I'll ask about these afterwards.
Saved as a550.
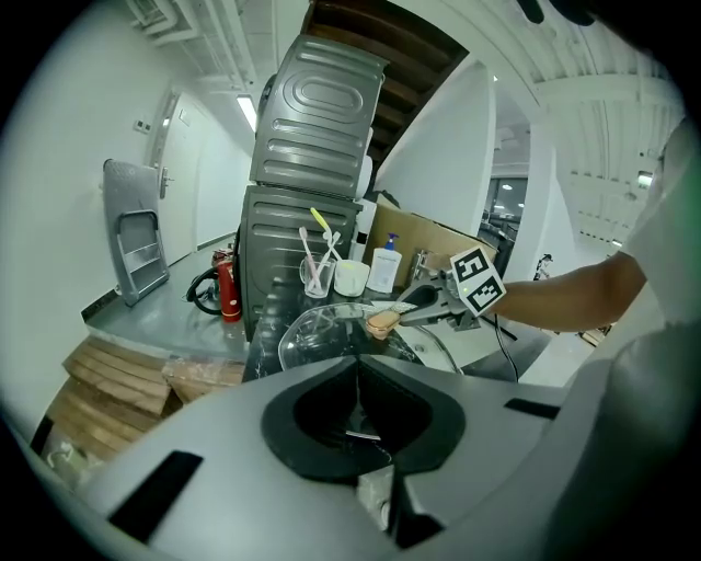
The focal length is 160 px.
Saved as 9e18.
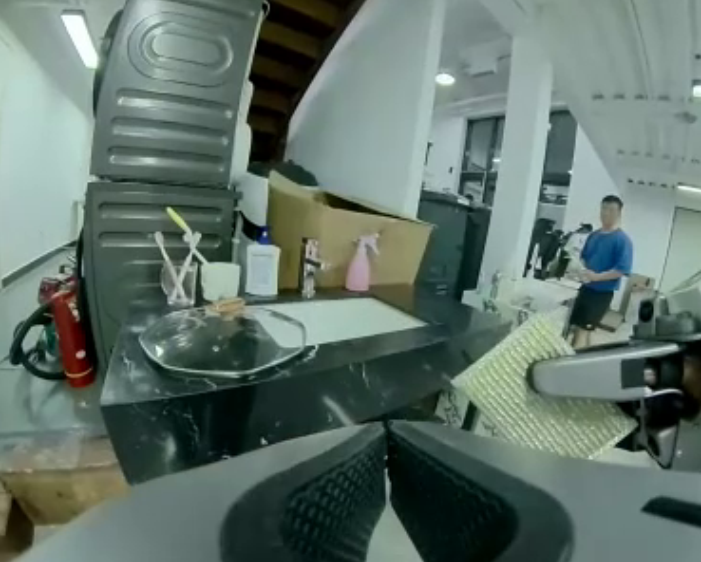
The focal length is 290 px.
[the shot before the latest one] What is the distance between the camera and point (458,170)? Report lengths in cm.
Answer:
103.8
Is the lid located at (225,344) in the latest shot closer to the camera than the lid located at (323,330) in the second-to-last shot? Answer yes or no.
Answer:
No.
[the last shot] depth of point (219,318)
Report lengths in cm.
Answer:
60.0
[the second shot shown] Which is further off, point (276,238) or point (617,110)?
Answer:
point (617,110)
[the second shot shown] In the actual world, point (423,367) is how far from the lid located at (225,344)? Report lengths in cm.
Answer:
41.8
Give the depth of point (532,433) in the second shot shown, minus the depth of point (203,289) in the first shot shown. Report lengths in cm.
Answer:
-96.9
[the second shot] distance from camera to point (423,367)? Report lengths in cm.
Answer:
62.2
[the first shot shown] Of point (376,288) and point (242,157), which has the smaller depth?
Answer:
point (376,288)
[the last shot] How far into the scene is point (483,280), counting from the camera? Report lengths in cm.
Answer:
194.2
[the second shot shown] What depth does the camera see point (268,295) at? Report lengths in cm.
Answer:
84.0
